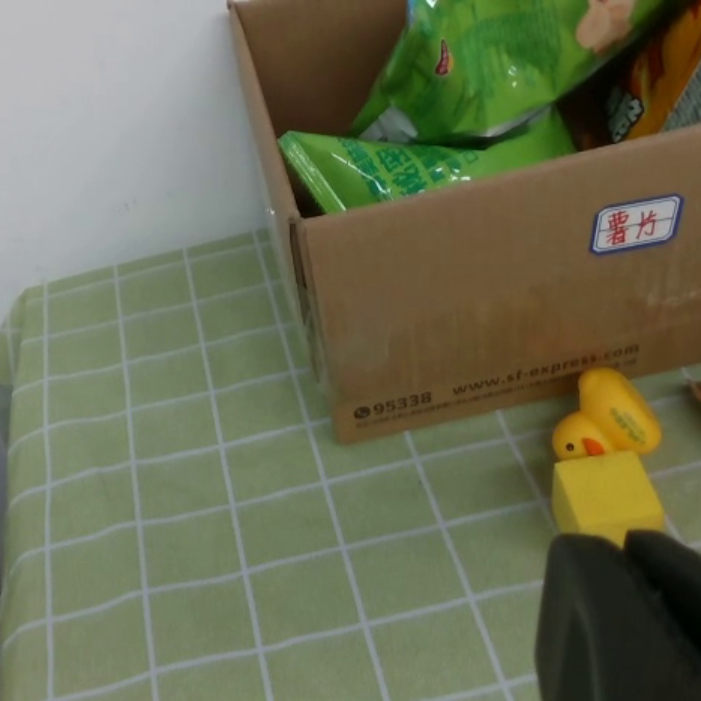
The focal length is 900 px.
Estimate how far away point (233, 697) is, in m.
0.42
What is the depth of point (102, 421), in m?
0.56
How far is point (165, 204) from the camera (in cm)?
65.6
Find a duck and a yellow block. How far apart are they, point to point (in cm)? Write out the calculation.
Duck: at (616, 419), depth ~ 43.9 cm
Yellow block: at (602, 494), depth ~ 41.1 cm
Gap across the image ~ 3.7 cm
Depth gap = 43.9 - 41.1 = 2.8 cm
Total distance = sqrt(gap across the image**2 + depth gap**2) = sqrt(3.7**2 + 2.8**2) = 4.6 cm
